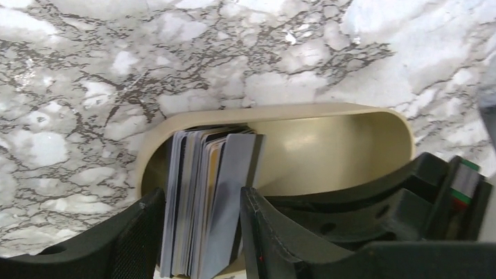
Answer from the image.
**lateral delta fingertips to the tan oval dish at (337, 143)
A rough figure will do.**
Estimate: 11 centimetres to the right.

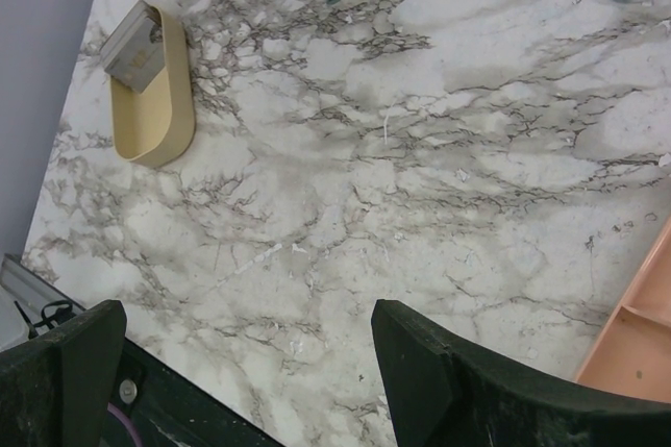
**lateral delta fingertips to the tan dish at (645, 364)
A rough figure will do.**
Estimate: 24 centimetres to the right.

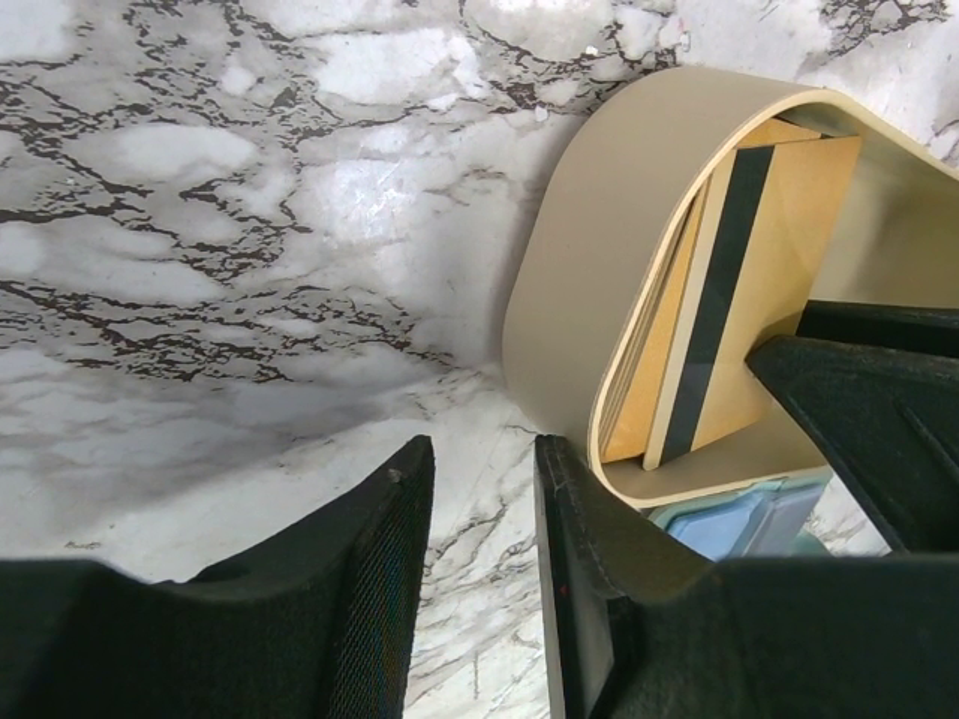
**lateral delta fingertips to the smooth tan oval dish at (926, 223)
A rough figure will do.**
Estimate: 15 centimetres to the right.

